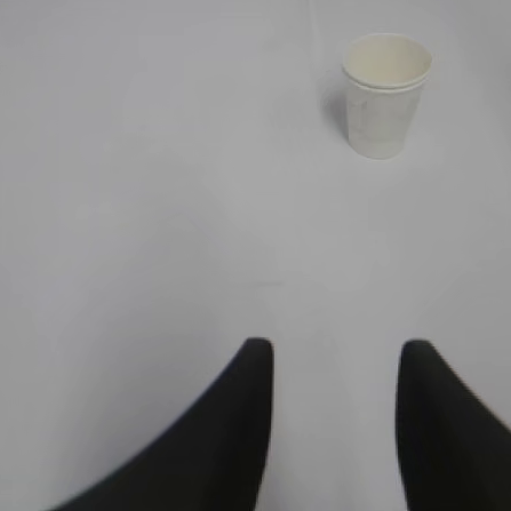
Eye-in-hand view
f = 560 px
1. How far away from the viewer does the cup sit? Reply in plain English.
0.464 metres from the camera.
2. Verify: width of the cup > 0.03 metres? Yes or no?
Yes.
3. Measure longest side of the cup. Reply in plain English.
It comes to about 0.100 metres.
